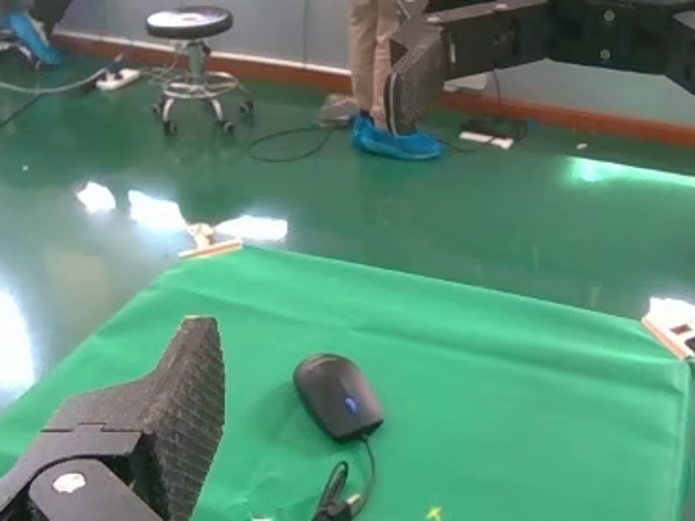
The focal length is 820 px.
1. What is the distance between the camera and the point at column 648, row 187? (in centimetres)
276 cm
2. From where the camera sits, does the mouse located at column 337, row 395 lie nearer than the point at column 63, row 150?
yes
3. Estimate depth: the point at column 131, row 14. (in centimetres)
401 cm
